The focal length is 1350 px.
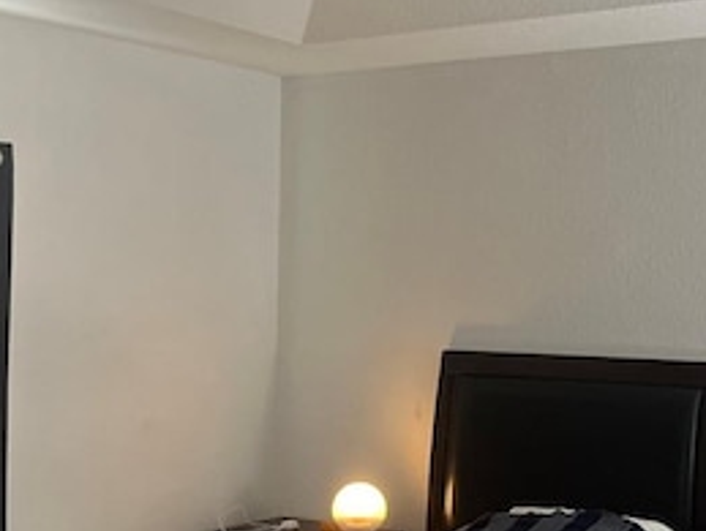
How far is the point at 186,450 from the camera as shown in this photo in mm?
4881

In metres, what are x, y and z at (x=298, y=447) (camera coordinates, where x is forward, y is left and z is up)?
(5.18, 0.20, -0.69)

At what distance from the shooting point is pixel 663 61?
4366 millimetres

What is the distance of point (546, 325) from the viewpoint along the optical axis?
459cm

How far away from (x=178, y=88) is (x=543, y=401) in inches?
66.6

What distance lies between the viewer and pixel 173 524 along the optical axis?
15.8ft

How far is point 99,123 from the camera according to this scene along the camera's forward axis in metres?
4.52

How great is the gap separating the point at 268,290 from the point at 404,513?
1.01m

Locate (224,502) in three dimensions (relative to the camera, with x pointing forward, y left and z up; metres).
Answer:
(5.05, 0.47, -0.87)

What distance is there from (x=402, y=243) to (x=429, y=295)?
0.22 m

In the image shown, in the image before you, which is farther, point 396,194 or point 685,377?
point 396,194

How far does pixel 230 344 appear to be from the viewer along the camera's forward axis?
507cm

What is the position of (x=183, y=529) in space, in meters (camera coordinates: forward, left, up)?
(4.88, 0.60, -0.94)

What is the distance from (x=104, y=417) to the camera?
4.55 meters

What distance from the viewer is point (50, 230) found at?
4.36 metres

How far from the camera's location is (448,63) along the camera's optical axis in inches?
191

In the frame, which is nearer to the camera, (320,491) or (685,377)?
(685,377)

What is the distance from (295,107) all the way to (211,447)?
4.38 ft

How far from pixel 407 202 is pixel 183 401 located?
42.2 inches

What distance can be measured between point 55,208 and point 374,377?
52.9 inches
